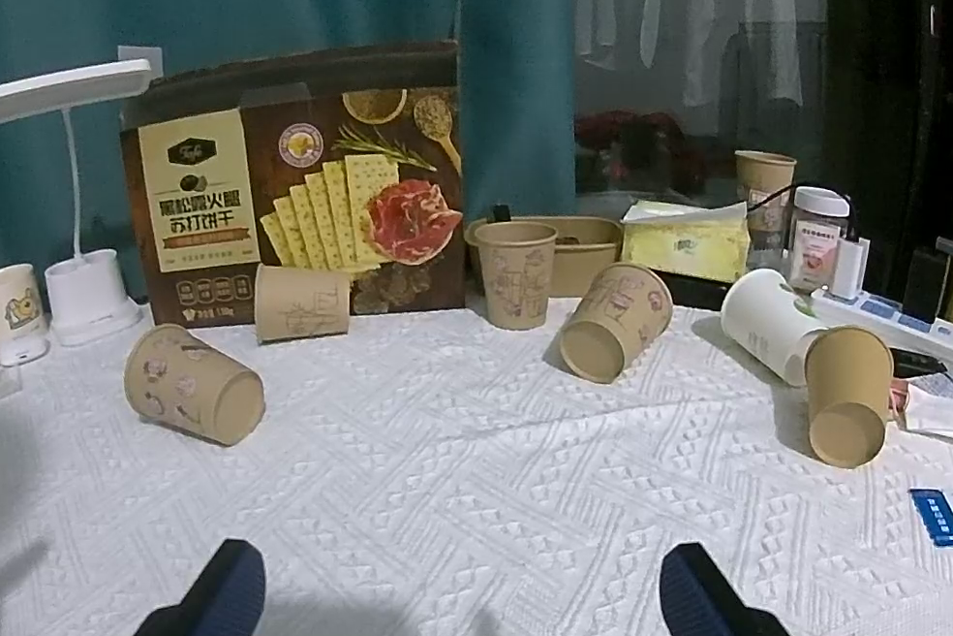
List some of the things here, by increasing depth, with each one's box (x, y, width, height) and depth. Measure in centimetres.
brown paper cup: [805, 327, 88, 141]; 31.9 cm
brown paper cup: [124, 325, 141, 121]; 36.4 cm
white paper cup: [721, 269, 104, 117]; 41.7 cm
brown paper cup: [559, 263, 114, 120]; 42.3 cm
brown paper cup: [475, 220, 83, 110]; 48.8 cm
brown paper cup: [255, 266, 96, 77]; 49.6 cm
cracker cardboard box: [122, 43, 343, 284]; 50.1 cm
yellow tissue pack: [621, 201, 129, 81]; 50.9 cm
plastic jar: [788, 186, 62, 106]; 52.7 cm
brown paper cup: [736, 150, 60, 84]; 56.4 cm

